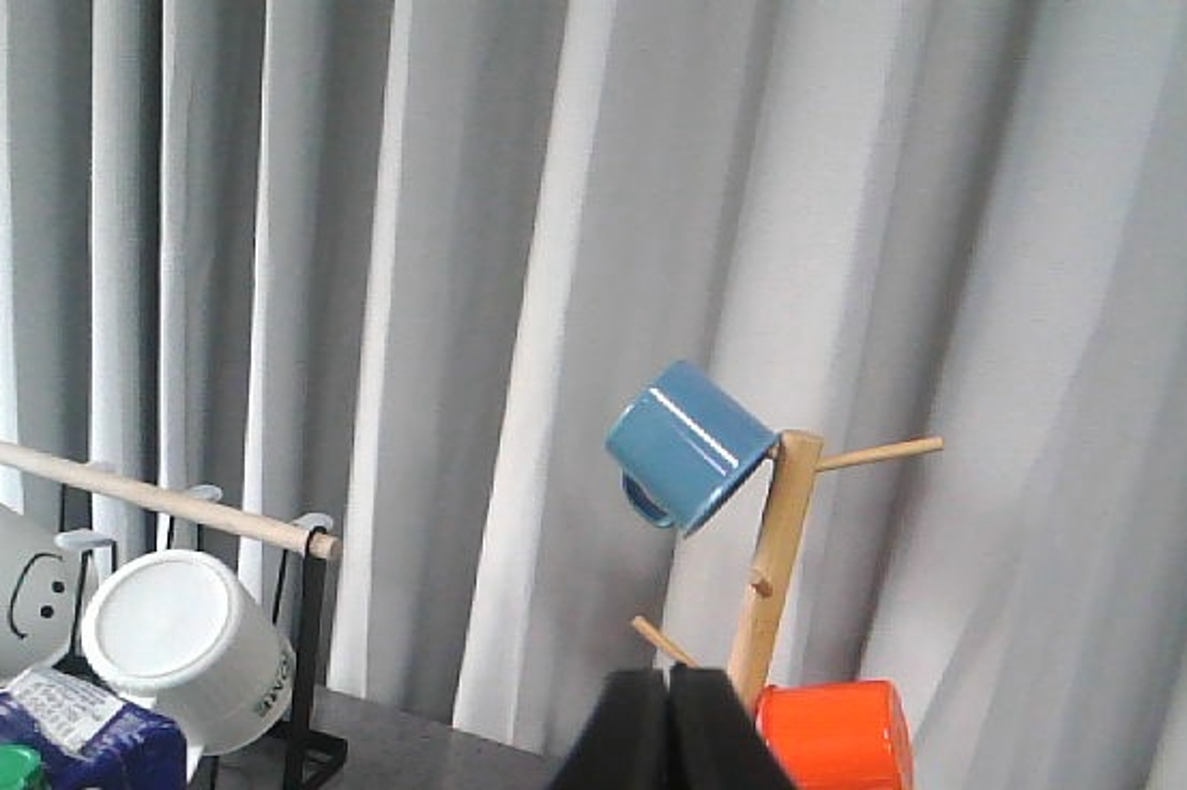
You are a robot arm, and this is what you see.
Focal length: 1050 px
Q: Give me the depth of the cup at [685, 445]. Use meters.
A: 0.530 meters from the camera.
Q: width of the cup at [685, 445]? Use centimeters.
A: About 7.1 centimeters.
